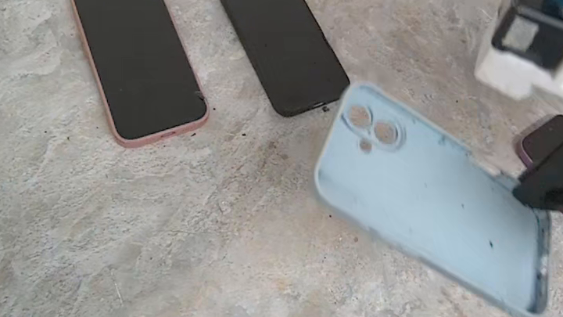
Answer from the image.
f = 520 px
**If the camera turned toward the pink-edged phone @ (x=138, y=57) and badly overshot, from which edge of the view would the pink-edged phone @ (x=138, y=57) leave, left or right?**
Right.

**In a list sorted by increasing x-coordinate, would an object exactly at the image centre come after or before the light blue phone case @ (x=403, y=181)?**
Before.

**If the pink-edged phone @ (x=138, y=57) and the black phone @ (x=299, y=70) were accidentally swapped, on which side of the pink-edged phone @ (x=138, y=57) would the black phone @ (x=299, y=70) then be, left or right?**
Left.

